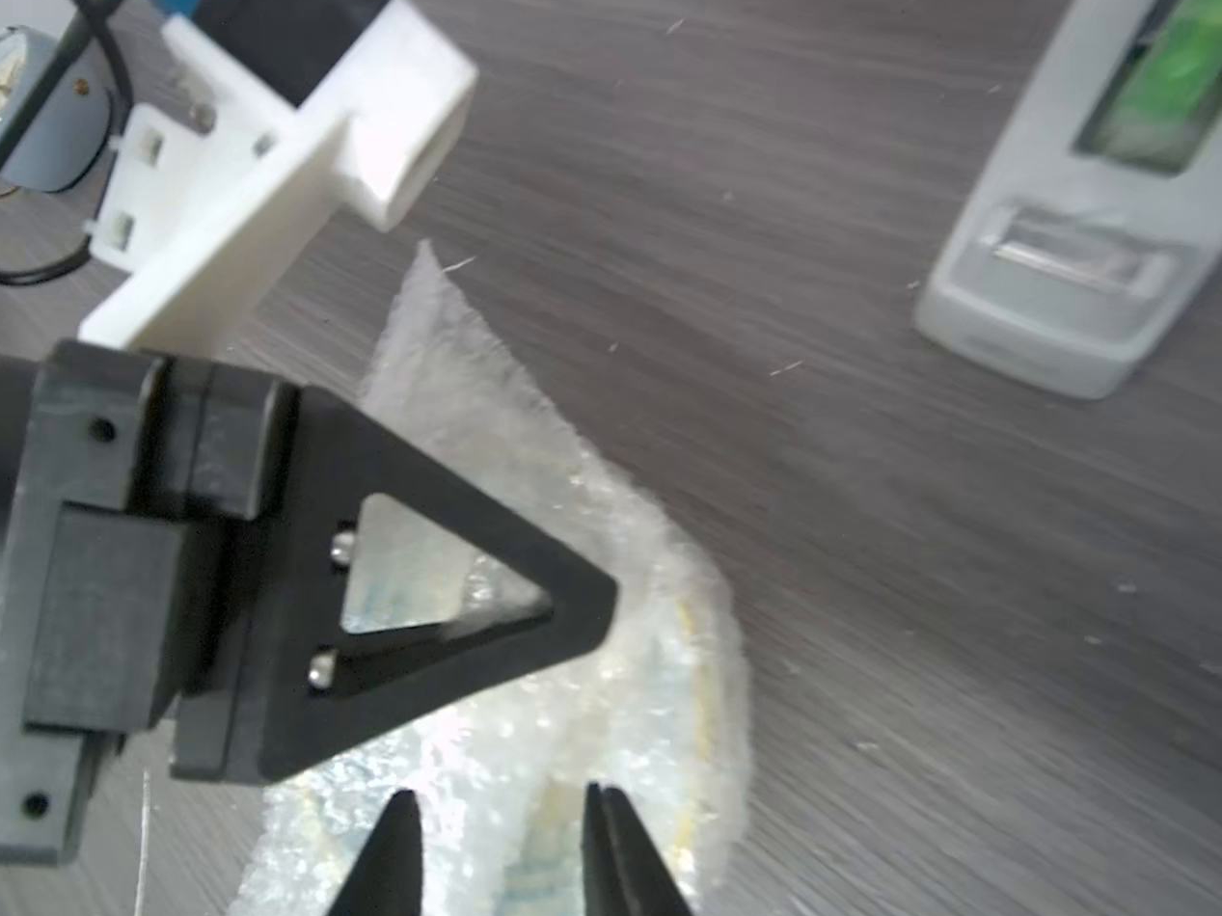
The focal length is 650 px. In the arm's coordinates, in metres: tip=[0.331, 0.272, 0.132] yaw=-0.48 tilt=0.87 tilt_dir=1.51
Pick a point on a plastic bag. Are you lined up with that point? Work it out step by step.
Plastic bag: at (638, 716)
Where the gripper would land if lowered straight down: (698, 741)
Offset right in the picture ~ -0.004 m
Offset up in the picture ~ 0.009 m
Picture right, in the arm's axes = (cos(yaw), sin(yaw)) = (cos(-0.48), sin(-0.48)) = (0.887, -0.462)
Picture up, in the arm's axes = (-sin(yaw), cos(yaw)) = (0.462, 0.887)
Move = offset right * picture right + offset up * picture up = -0.004 * (0.887, -0.462) + 0.009 * (0.462, 0.887) = (0.001, 0.010) m
New position = tip + move = (0.331, 0.272) + (0.001, 0.010) = (0.332, 0.282) m
Length of the move = sqrt(0.001**2 + 0.010**2) = 0.010 m
Lined up (within 0.02 m)? 0.010 < 0.02, so yes
